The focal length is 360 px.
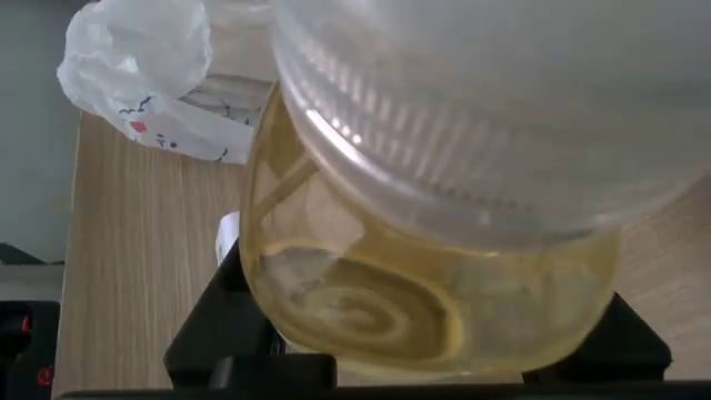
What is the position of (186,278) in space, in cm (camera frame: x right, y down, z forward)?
(-14.3, 6.6, 30.4)

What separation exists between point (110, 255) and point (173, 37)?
0.645ft

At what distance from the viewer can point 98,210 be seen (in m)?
0.310

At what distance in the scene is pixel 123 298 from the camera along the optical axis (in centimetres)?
28.0

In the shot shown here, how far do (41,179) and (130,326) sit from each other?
3.389 ft

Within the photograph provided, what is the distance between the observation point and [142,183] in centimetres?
33.8

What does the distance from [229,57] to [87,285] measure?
0.269 m

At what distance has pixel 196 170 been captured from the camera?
0.364 m

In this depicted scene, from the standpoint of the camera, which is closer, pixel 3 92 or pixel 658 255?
pixel 658 255

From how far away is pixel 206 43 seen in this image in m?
0.341

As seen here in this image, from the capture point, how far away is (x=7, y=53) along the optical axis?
1.175 metres

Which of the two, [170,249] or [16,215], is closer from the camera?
[170,249]

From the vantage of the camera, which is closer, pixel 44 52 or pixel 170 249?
pixel 170 249

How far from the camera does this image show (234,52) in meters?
0.411

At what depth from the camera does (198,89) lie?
1.158ft

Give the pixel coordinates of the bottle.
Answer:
(446,232)

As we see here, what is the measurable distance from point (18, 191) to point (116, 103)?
94.9 centimetres

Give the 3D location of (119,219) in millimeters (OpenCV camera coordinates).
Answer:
(-205, 17, 312)
